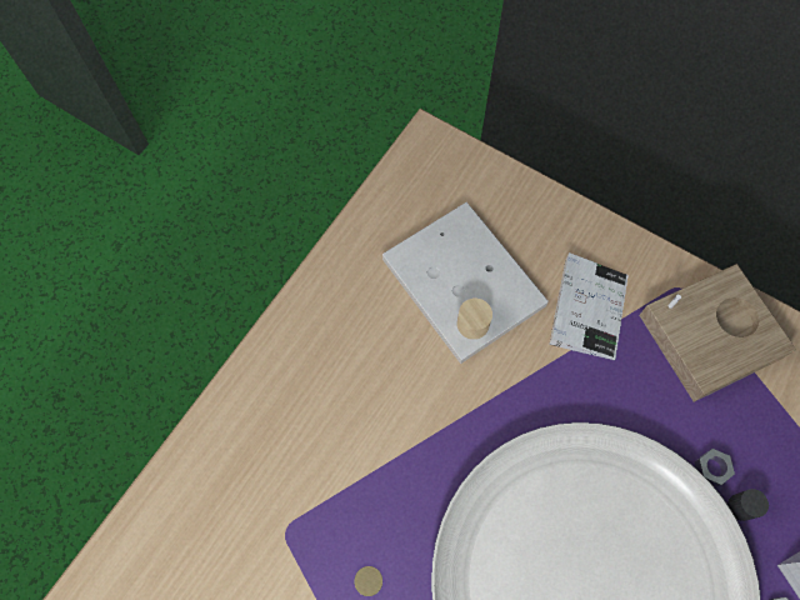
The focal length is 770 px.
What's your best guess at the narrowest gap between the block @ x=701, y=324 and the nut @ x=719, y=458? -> 4.4 cm.
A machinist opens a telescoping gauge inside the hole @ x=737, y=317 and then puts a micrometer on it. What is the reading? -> 3.7 cm.
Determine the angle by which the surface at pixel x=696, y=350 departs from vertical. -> 90°.
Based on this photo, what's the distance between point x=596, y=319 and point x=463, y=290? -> 12.3 cm.
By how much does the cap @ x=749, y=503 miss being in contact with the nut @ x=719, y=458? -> 1.3 cm.
